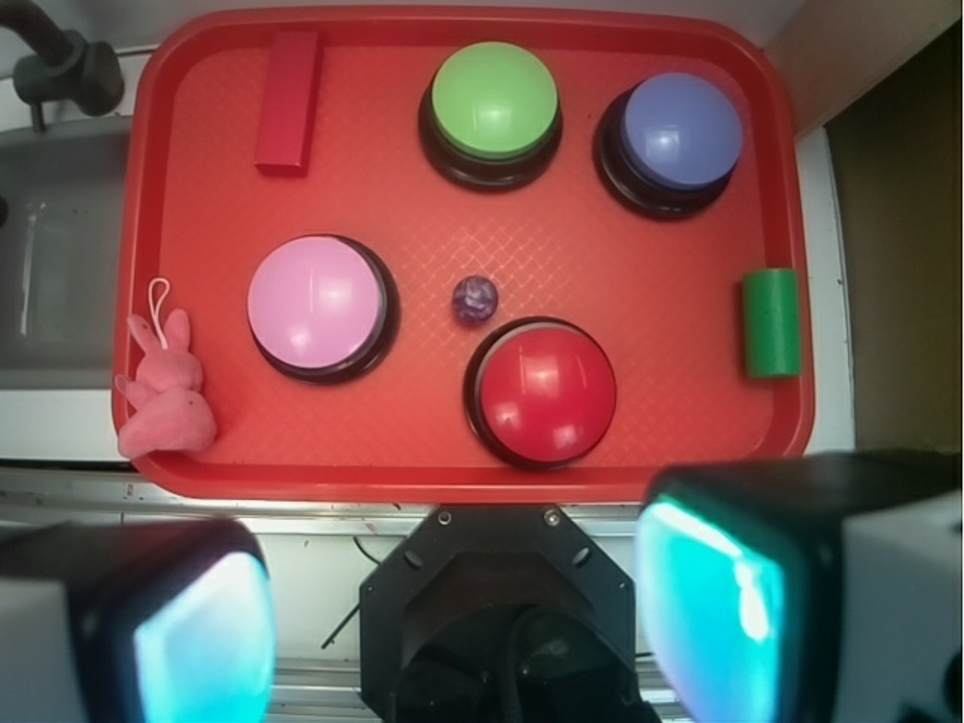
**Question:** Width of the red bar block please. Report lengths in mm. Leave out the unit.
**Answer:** 32

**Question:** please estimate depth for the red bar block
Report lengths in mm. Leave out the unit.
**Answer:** 294

